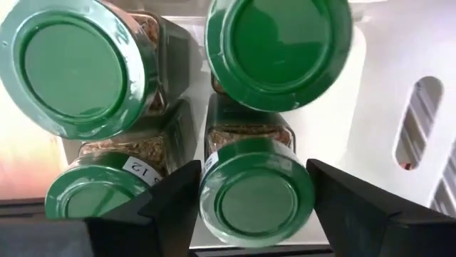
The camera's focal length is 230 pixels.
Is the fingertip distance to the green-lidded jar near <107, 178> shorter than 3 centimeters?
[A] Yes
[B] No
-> [B] No
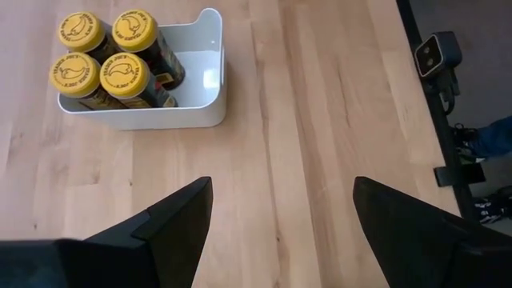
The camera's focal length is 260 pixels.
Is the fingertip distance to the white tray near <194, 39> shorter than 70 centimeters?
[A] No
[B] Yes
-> [B] Yes
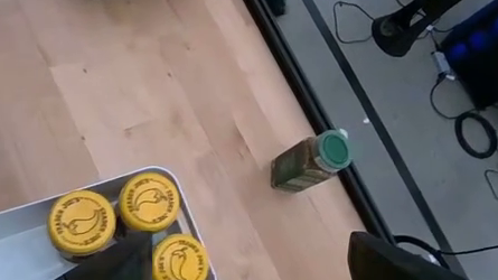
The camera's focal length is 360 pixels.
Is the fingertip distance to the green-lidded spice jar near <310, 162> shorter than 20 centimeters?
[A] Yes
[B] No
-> [B] No
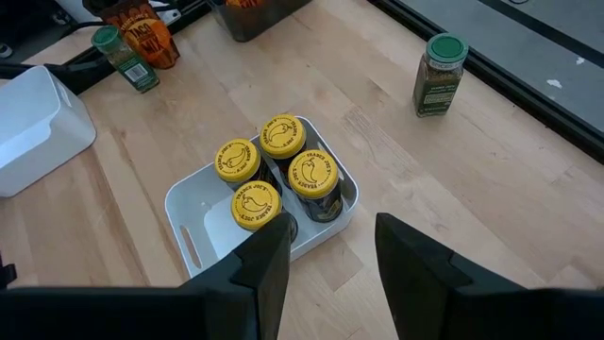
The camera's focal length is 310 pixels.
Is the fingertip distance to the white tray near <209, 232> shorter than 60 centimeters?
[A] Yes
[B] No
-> [A] Yes
